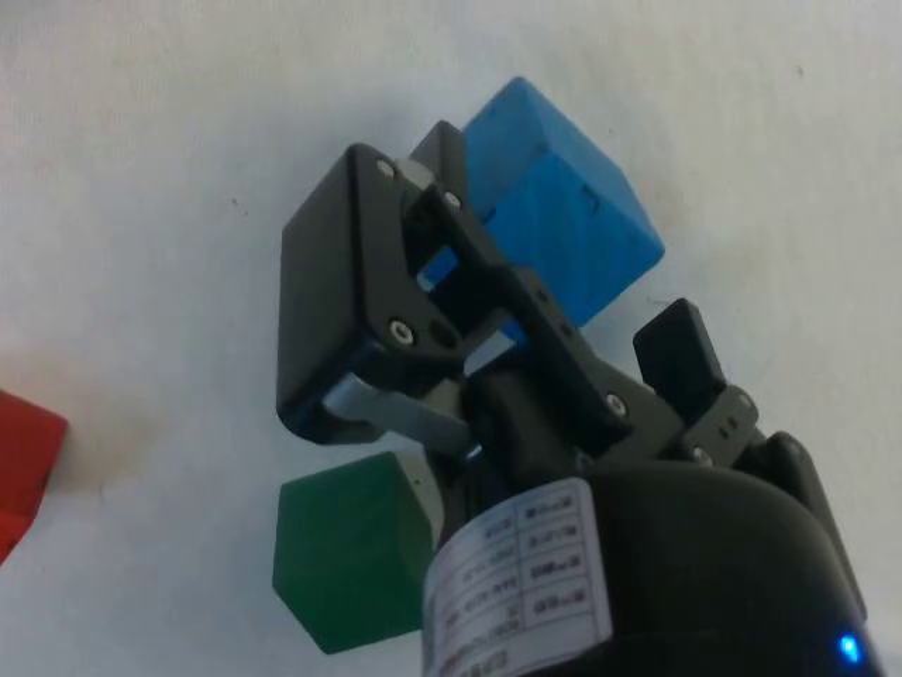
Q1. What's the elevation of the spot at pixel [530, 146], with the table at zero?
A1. About 0.040 m

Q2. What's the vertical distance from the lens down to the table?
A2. About 0.242 m

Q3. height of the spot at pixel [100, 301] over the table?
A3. About 0.000 m

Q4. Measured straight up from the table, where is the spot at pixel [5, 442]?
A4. About 0.022 m

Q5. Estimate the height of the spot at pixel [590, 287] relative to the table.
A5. About 0.050 m

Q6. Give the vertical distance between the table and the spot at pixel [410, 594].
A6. About 0.050 m

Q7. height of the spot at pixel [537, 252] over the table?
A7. About 0.050 m

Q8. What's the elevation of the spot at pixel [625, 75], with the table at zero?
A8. About 0.000 m

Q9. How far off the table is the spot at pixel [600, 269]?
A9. About 0.050 m

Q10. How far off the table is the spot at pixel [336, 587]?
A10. About 0.050 m

